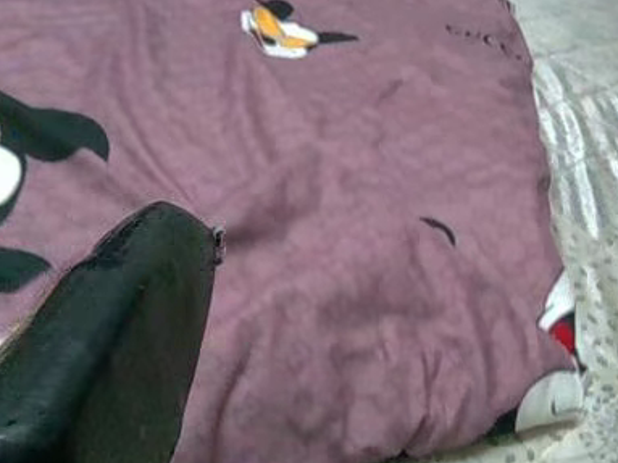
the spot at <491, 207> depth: 0.498 metres
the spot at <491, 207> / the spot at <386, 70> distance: 0.238 metres
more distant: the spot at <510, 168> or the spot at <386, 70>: the spot at <386, 70>
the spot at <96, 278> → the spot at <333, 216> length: 0.328 metres
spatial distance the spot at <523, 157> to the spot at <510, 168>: 0.030 metres
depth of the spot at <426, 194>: 0.511 metres
